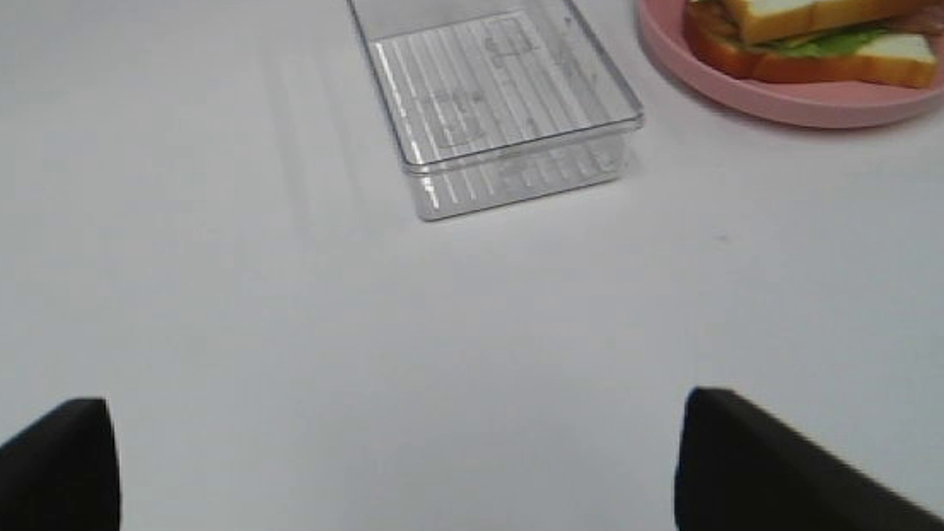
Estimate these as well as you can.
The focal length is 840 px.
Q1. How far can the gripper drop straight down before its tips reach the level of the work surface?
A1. ~0.245 metres.

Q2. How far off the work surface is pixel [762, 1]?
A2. ~0.056 metres.

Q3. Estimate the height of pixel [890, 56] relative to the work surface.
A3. ~0.025 metres.

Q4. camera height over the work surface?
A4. ~0.357 metres.

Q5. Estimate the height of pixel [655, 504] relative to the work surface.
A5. ~0.000 metres.

